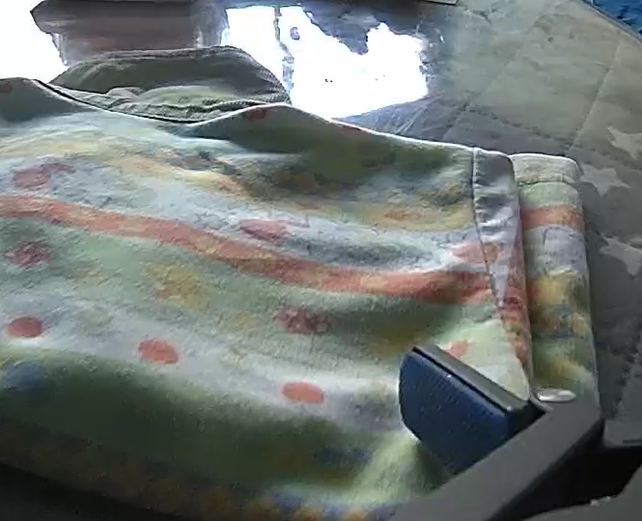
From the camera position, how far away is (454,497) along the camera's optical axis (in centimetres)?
7.4

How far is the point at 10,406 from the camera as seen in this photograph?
150 millimetres

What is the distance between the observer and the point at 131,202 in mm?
213

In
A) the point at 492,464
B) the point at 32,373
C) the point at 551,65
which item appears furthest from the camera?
the point at 551,65

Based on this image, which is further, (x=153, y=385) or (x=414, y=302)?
(x=414, y=302)

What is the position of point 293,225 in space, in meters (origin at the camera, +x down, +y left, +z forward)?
(-0.011, 0.008, 0.219)

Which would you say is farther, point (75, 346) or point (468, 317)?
point (468, 317)

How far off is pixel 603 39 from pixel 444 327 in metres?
0.292

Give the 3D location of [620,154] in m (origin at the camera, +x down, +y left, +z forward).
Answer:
(-0.041, -0.132, 0.293)

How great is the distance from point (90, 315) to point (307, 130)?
11.6 centimetres

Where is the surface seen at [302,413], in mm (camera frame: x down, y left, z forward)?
(35, 3, 161)

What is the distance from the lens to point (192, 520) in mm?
152

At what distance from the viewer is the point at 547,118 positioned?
31.4 cm

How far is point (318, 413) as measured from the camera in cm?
16.2

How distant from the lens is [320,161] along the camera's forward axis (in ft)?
0.815

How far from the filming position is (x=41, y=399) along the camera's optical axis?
0.498 feet

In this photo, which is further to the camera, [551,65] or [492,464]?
[551,65]

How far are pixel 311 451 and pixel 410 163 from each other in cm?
12.6

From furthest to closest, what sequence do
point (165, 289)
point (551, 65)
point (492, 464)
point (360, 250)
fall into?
point (551, 65)
point (360, 250)
point (165, 289)
point (492, 464)

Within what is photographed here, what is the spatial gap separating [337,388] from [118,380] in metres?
0.051

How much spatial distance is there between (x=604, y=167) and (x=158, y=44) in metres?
0.245

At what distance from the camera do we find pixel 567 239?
0.222 metres

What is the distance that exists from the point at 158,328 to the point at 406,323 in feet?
0.215
